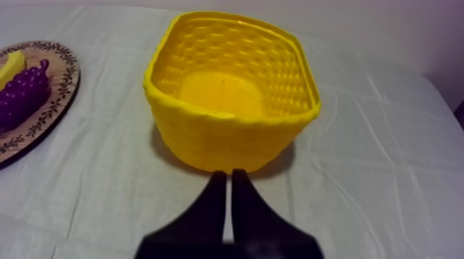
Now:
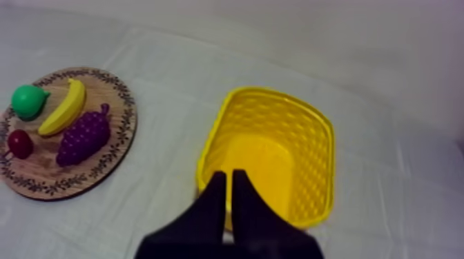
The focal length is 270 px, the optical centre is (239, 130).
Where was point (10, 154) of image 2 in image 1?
out of view
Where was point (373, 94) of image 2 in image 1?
[331, 34]
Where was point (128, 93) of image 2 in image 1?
[70, 54]
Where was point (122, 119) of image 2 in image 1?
[64, 77]
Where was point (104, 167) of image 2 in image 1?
[43, 123]
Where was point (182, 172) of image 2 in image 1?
[133, 117]
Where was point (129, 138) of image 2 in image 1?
[71, 91]
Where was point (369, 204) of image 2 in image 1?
[357, 130]
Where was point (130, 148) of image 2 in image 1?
[73, 102]
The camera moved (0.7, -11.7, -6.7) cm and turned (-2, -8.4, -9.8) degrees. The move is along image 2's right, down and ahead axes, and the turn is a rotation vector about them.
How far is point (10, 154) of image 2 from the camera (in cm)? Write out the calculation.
In image 1: out of view, so can't triangulate
Estimated depth ≈ 35.1 cm
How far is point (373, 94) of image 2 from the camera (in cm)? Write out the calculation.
In image 1: (331, 34)
Lens distortion: too large to triangulate
Estimated depth ≈ 63.6 cm
